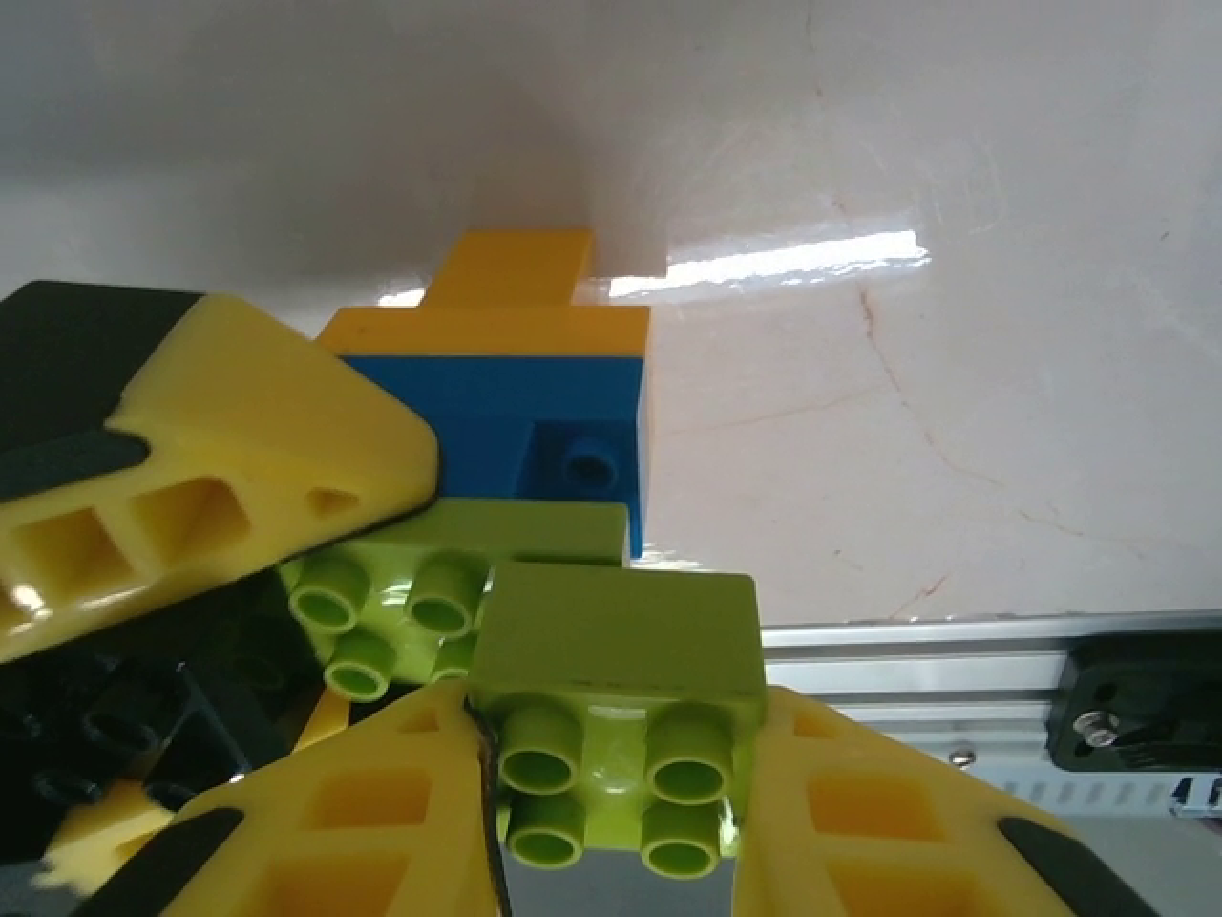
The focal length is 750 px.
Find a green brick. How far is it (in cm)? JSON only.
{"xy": [388, 600], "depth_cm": 10.3}
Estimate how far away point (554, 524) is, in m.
0.099
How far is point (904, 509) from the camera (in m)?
0.221
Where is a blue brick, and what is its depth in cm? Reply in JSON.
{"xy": [531, 428], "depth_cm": 11.4}
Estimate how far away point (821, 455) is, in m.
0.212
